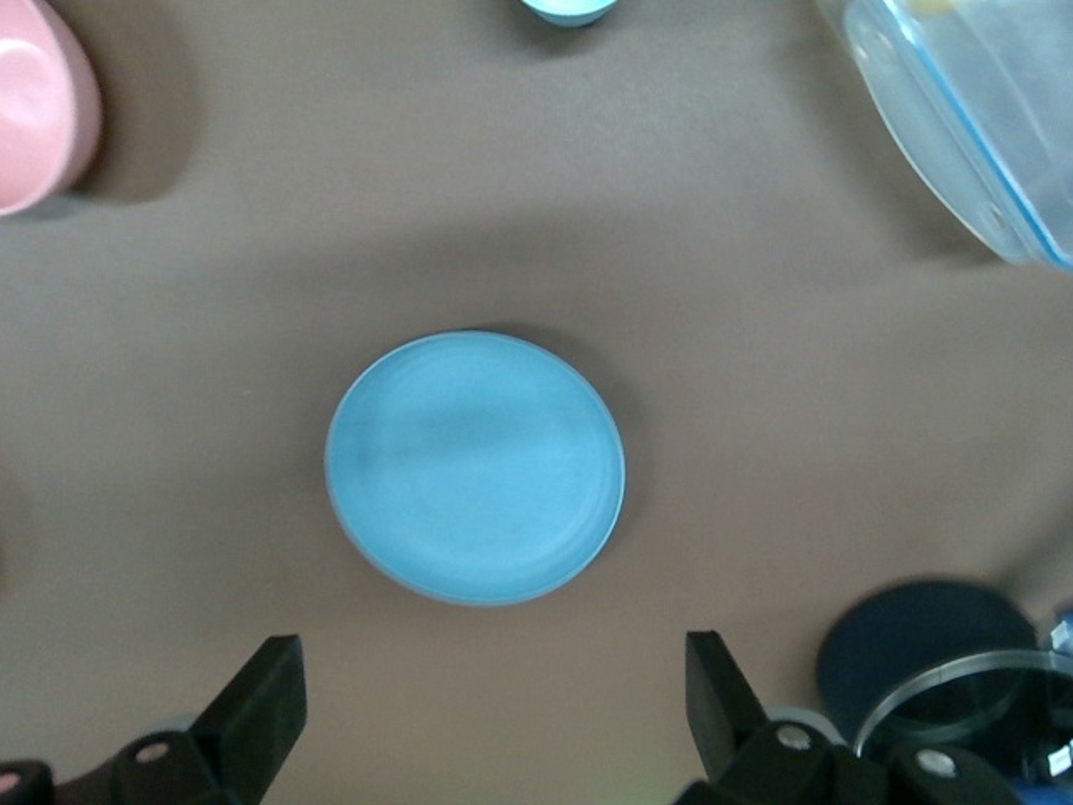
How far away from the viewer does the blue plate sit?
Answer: In camera coordinates, the blue plate has a depth of 45.1 centimetres.
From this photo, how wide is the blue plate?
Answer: The true width of the blue plate is 20.6 centimetres.
